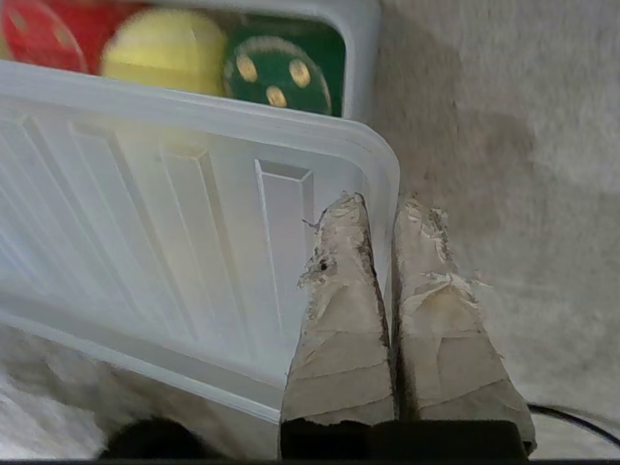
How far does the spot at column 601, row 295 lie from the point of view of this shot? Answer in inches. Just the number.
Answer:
8.9
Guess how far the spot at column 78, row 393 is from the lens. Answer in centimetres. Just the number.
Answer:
56.4
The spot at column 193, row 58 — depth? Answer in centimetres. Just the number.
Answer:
17.9
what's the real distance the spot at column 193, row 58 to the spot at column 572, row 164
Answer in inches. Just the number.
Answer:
6.7
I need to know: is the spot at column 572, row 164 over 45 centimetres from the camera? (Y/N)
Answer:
N
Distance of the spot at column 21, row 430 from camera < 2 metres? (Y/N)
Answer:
Y
